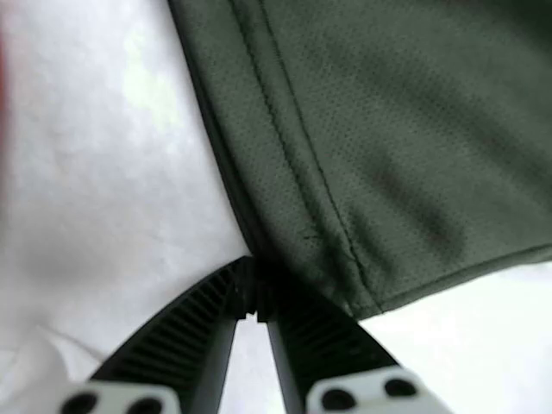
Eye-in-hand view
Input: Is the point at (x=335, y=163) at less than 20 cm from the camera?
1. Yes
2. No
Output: 1.
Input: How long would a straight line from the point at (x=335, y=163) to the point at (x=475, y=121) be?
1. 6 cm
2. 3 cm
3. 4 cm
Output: 3.
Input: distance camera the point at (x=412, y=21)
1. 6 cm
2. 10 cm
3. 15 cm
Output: 2.
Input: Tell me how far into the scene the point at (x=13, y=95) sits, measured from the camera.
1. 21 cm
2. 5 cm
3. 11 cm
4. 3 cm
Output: 3.
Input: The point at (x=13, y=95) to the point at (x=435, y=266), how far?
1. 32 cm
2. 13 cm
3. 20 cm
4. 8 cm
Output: 2.
